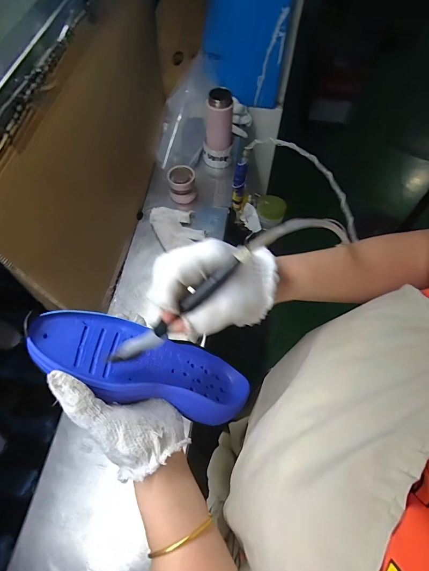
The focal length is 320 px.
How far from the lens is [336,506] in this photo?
181mm

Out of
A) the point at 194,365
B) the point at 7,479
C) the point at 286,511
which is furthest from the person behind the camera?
the point at 7,479

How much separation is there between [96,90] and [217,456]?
2.016 ft

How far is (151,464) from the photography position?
0.900ft

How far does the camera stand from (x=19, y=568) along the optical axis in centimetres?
49.4

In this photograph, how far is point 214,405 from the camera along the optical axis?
13.01 inches

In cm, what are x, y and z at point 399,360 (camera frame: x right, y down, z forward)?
(12.4, 5.1, 21.6)

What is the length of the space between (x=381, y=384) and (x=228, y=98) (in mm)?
753

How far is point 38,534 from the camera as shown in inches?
20.00

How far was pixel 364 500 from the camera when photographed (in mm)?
172

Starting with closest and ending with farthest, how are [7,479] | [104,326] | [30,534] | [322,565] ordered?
[322,565]
[104,326]
[30,534]
[7,479]

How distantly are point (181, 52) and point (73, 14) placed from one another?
1.509 feet

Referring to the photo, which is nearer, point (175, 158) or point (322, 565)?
point (322, 565)

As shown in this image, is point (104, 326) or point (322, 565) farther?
point (104, 326)

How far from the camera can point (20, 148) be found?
0.375m

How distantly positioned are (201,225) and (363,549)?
2.289 ft

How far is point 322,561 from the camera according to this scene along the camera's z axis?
0.171 metres

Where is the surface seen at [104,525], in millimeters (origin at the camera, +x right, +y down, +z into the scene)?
(-175, 383, 512)

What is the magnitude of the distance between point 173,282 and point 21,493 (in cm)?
58.6

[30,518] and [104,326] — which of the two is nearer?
[104,326]

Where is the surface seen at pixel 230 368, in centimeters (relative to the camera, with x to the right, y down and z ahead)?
(1.9, 10.1, 38.9)

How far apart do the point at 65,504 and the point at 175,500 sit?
36.8 cm

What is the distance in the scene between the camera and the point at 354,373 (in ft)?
0.781
